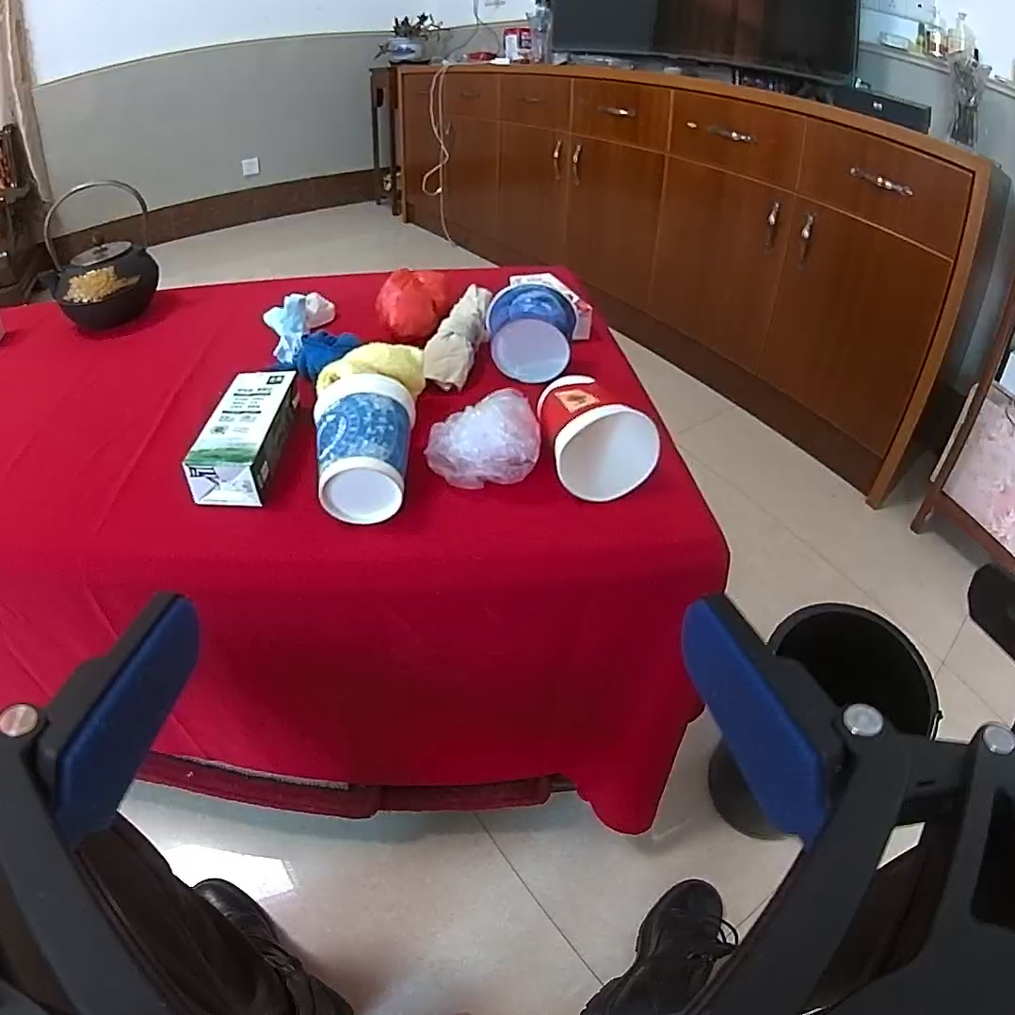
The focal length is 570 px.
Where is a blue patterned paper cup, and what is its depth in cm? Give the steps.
Location: (365, 413)
Endpoints: (349, 522), (369, 373)
Size in pixels = sqrt((369 - 349)^2 + (522 - 373)^2) = 150 px
Real size ≈ 10.2 cm
Distance = focal length * real size / size in pixels = 570 * 10.2 / 150 = 38.8 cm
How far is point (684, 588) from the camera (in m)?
0.347
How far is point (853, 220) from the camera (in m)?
0.856
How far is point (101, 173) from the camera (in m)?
2.294
